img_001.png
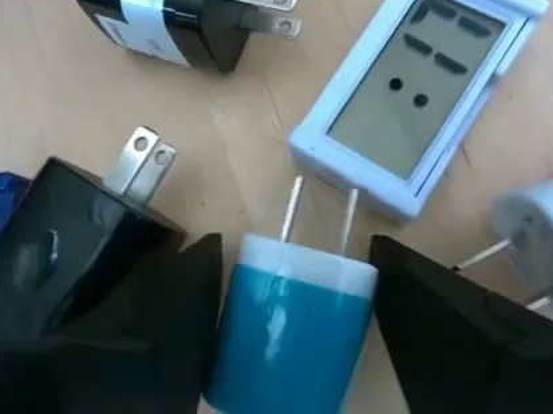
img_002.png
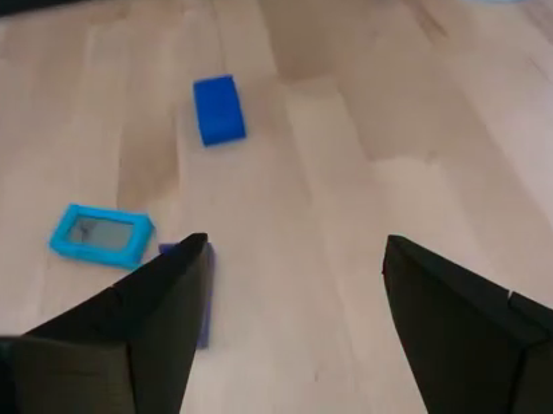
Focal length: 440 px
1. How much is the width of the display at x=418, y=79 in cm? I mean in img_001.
Roughly 2.2 cm.
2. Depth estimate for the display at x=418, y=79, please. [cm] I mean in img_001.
Approximately 10.4 cm.
